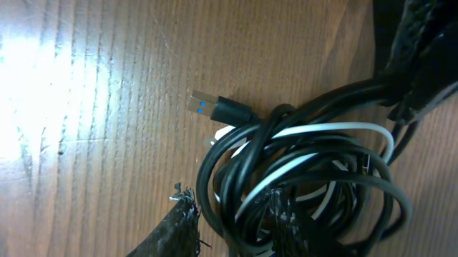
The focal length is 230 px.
Relative to where the gripper currently aims, the black USB plug lies 0 millimeters right and 24 millimeters up.
